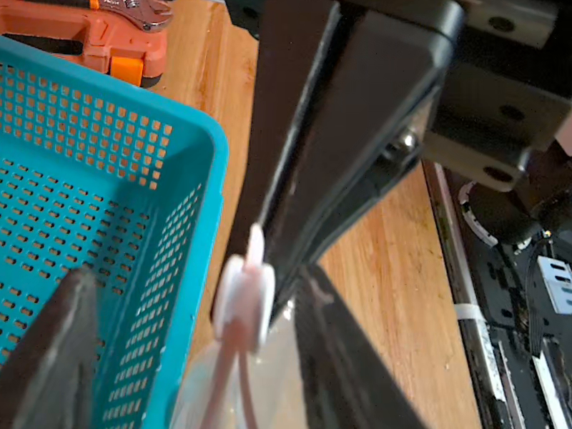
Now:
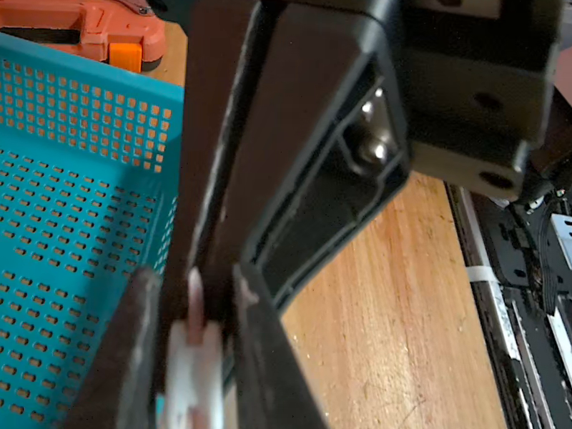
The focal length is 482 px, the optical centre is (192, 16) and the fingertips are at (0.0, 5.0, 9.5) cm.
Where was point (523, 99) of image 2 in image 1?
[544, 116]
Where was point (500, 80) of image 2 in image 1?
[527, 98]
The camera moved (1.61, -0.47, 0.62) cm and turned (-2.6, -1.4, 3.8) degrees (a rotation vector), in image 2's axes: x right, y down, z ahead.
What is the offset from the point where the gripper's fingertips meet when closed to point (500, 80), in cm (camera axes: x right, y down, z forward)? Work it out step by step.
In image 1: (527, 98)
Lens distortion: small
Without the rotation = (527, 98) rotated by (2.6, 1.4, -3.8) degrees = (547, 54)
Disparity in x = 547 − 500 = 47 px
Pixels from centre = 547 − 192 = 355 px
Depth = (focal length × move right − pixels from centre × move ahead) / disparity = (482 × 1.61 − 355 × 0.62) / 47 = (776.02 − 220.1) / 47 = 555.92 / 47 = 11.8 cm
Right of the camera = (x − centre x) × depth / focal length = (500 − 192) × 11.8 / 482 = 7.5 cm
Down from the camera = (y − centre y) × depth / focal length = (80 − 16) × 11.8 / 482 = 1.6 cm
From the fingertips = (right, down, depth) − fingertips = (7.5, 1.6, 11.8) − (0.0, 5.0, 9.5) = (7.5, -3.4, 2.3) cm
Would closing now pinch that exact spot? no
